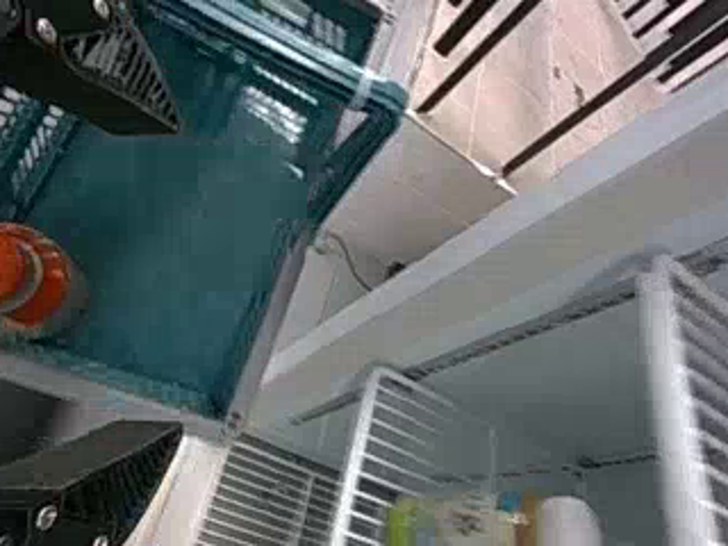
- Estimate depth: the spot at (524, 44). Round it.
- I'd estimate 173 cm.
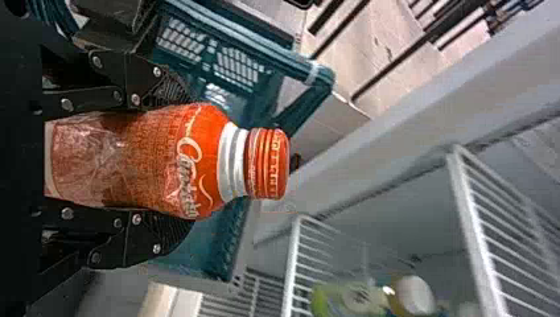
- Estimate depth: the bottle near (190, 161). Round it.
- I'd estimate 13 cm.
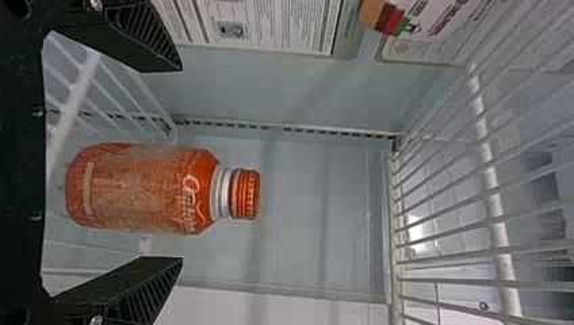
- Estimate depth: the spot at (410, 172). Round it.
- I'd estimate 30 cm.
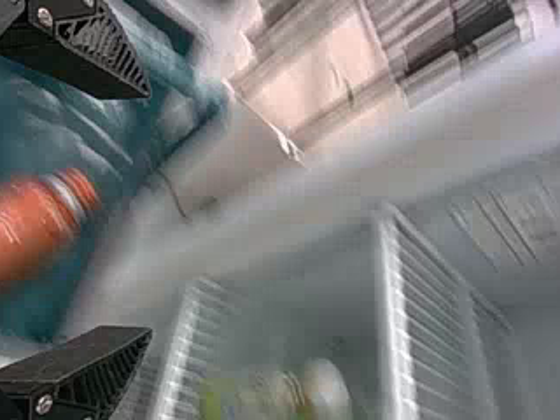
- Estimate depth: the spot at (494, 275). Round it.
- I'd estimate 45 cm.
